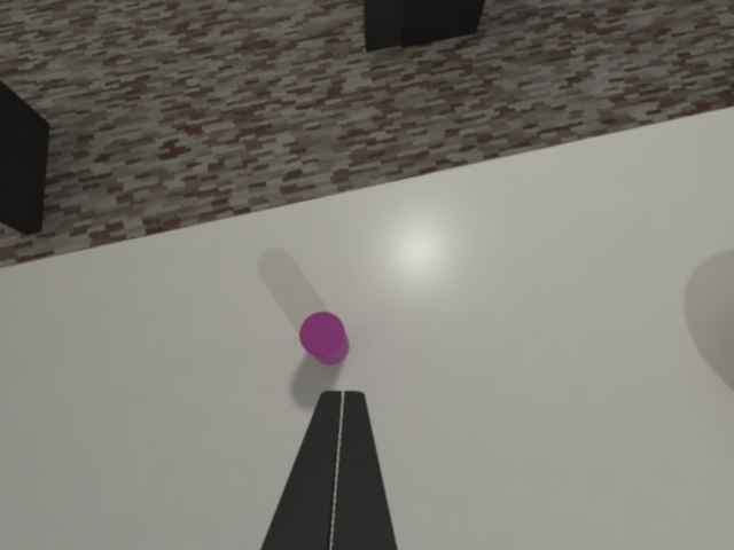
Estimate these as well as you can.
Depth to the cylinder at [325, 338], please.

0.227 m

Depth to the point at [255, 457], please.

0.248 m

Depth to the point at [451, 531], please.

0.232 m

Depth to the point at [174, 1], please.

1.667 m

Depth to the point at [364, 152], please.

1.354 m

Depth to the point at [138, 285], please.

0.293 m

